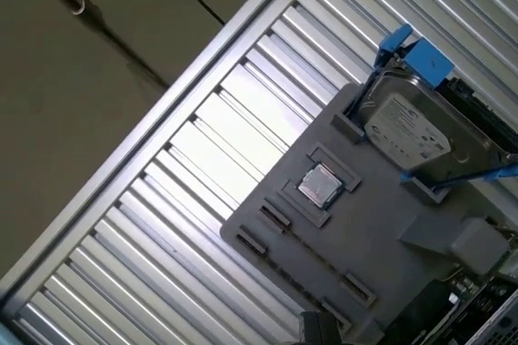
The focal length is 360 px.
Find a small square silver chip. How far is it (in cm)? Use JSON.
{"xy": [320, 185], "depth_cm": 35.0}
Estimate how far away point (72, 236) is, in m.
0.368
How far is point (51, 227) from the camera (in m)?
0.366
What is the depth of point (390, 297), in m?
0.362
